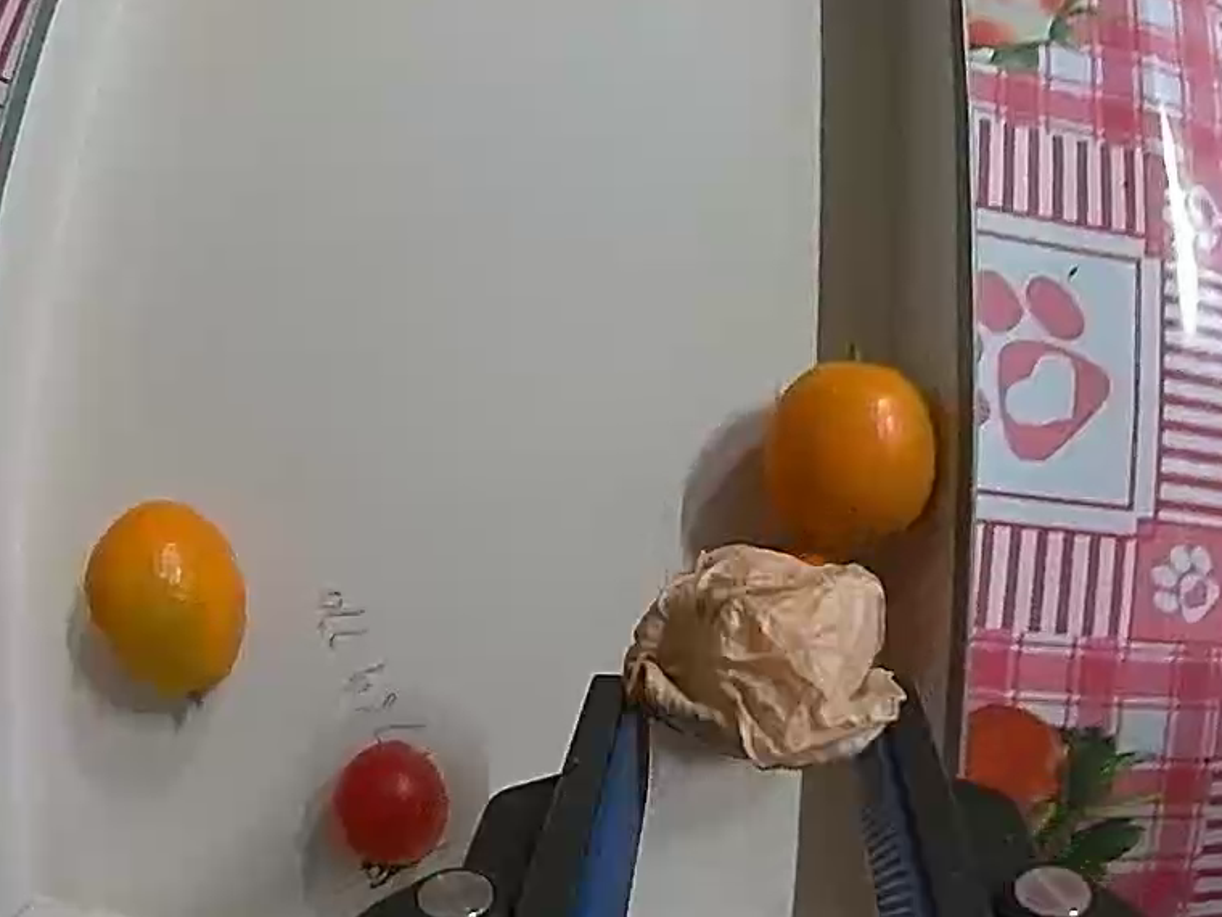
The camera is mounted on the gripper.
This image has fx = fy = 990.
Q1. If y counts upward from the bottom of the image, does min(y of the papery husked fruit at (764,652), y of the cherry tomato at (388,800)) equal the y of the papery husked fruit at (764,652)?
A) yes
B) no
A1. B) no

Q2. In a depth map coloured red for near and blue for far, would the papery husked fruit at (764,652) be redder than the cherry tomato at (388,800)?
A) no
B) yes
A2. B) yes

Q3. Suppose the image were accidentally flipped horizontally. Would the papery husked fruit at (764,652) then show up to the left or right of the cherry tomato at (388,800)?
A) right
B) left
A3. B) left

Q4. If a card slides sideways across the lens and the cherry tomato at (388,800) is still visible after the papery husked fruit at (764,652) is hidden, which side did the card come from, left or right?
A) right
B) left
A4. A) right

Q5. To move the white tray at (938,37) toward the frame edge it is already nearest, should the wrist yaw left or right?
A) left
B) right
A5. A) left

